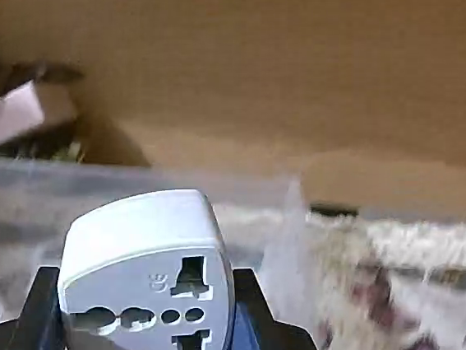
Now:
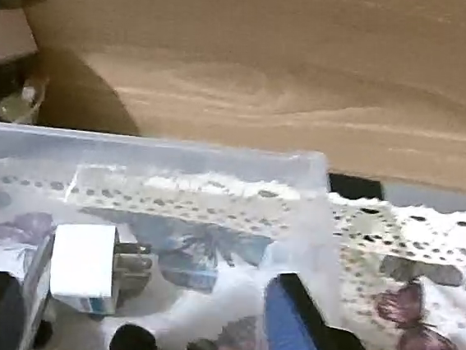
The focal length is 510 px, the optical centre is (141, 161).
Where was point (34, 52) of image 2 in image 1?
[77, 117]
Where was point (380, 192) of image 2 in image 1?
[355, 214]
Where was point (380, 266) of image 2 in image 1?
[354, 268]
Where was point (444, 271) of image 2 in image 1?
[408, 270]
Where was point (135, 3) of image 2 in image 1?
[156, 78]
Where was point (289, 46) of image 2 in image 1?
[276, 105]
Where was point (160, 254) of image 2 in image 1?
hidden
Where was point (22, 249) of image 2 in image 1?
hidden
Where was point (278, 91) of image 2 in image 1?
[270, 142]
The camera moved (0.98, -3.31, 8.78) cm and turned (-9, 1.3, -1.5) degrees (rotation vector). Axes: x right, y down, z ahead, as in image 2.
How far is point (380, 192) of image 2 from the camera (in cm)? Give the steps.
Match in image 1: (355, 214)
Lens distortion: too large to triangulate
Estimated depth ≈ 29.8 cm
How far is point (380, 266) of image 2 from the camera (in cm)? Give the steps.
Match in image 1: (354, 268)
Lens distortion: too large to triangulate
Estimated depth ≈ 25.9 cm
